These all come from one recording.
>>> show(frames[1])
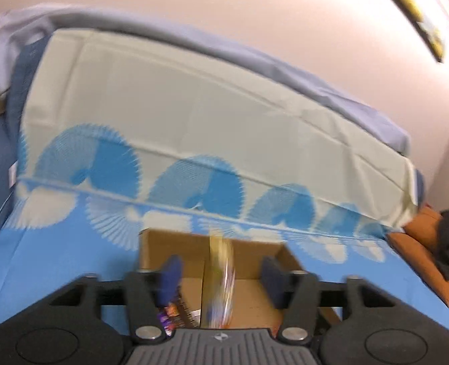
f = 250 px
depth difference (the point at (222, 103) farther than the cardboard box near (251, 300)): 7 inches
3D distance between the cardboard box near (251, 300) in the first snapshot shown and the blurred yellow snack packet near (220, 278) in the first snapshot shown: 14 inches
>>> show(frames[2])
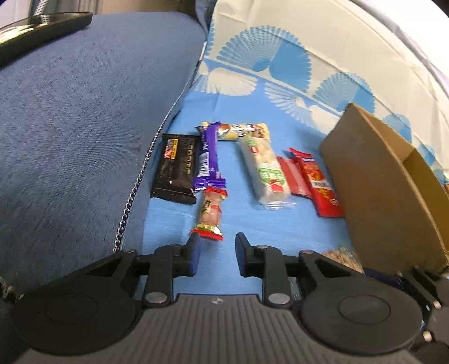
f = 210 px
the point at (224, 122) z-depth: 15 inches
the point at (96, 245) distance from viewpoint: 4 inches
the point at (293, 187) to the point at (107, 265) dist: 11 inches
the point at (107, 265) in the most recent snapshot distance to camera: 3 inches
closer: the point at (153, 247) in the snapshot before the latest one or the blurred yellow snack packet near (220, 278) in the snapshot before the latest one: the blurred yellow snack packet near (220, 278) in the snapshot before the latest one
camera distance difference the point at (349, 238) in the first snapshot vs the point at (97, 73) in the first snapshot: 18 inches
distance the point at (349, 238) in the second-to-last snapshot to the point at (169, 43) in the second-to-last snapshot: 38 inches
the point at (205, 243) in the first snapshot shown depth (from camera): 16 inches
